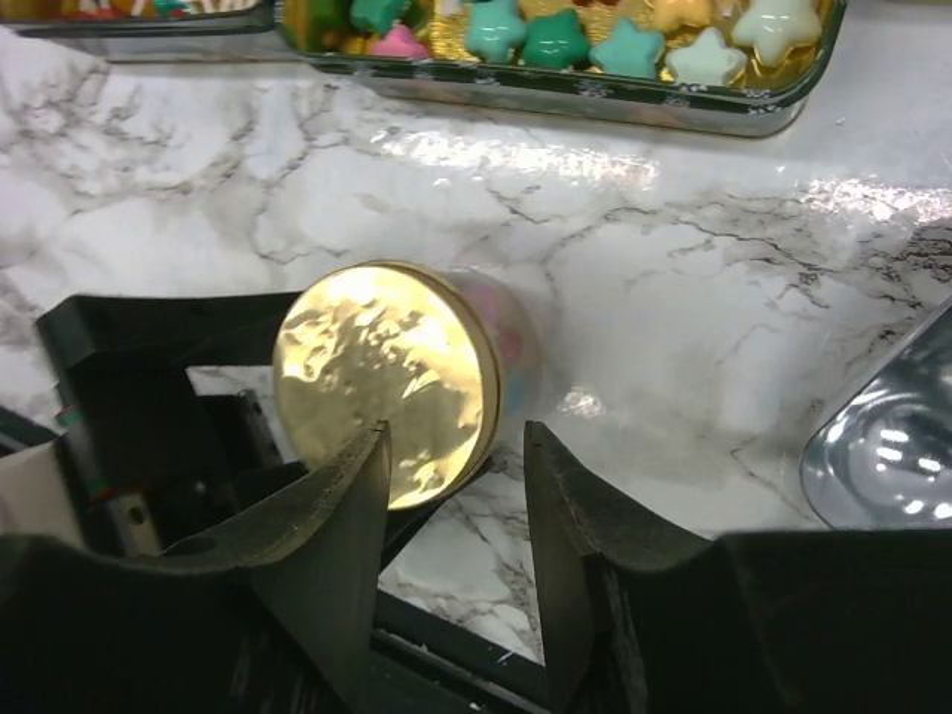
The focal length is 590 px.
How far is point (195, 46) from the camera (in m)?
0.249
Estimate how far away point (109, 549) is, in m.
0.174
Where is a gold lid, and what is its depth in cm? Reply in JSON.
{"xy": [381, 342], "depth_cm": 18.8}
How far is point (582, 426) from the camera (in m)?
0.234
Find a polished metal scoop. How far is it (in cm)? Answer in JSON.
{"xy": [878, 464], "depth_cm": 17.0}
